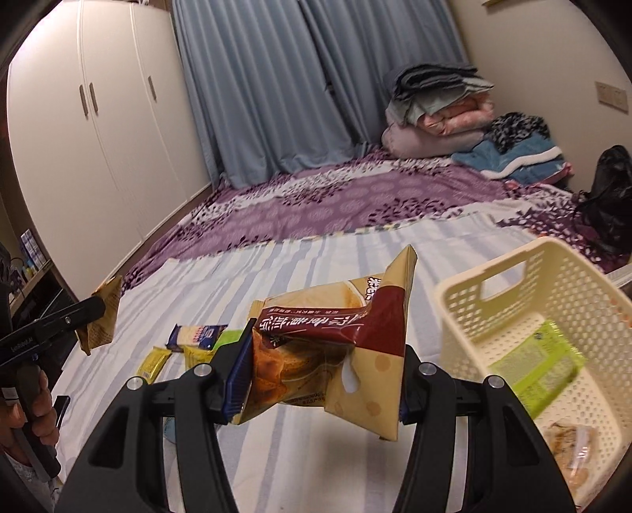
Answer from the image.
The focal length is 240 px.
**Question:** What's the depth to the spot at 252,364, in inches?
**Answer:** 3.7 inches.

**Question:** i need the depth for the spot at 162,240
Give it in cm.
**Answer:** Roughly 101.8 centimetres from the viewpoint.

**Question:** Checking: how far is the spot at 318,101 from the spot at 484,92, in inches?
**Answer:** Around 36.8 inches, point to point.

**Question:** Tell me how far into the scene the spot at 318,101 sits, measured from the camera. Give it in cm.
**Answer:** Its depth is about 119.1 centimetres.

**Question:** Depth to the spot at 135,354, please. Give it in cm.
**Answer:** Estimated at 34.9 centimetres.

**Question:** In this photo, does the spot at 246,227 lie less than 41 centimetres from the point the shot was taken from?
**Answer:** no

